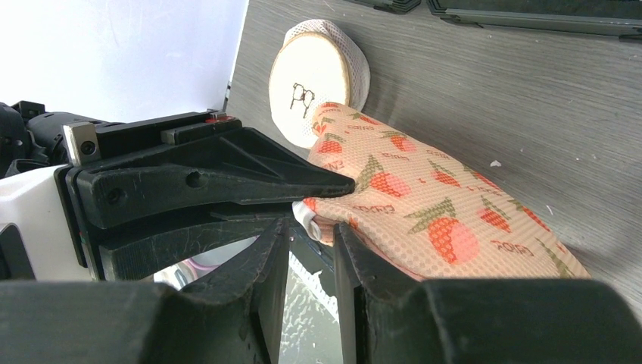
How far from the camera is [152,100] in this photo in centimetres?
74.6

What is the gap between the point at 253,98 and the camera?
67.8cm

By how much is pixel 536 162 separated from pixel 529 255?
0.185m

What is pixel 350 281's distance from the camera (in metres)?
0.080

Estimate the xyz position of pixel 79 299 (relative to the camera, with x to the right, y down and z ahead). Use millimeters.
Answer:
(-25, 12, 34)

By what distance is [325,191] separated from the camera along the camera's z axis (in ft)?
0.547

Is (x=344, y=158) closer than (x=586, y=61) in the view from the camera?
Yes

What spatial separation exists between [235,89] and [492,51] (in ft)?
1.781

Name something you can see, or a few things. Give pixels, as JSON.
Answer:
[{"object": "round beige mesh pouch", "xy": [319, 72]}]

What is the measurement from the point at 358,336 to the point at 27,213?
13.7cm

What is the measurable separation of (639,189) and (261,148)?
299 mm

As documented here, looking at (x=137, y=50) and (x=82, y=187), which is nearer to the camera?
(x=82, y=187)

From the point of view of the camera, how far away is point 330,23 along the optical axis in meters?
0.436

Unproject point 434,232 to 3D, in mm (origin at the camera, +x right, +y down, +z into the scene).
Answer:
(56, 22, 156)

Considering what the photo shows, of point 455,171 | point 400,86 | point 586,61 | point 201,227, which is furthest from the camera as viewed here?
point 400,86

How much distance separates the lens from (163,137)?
16.6 centimetres

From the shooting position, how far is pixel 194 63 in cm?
75.7

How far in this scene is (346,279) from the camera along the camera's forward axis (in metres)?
0.087
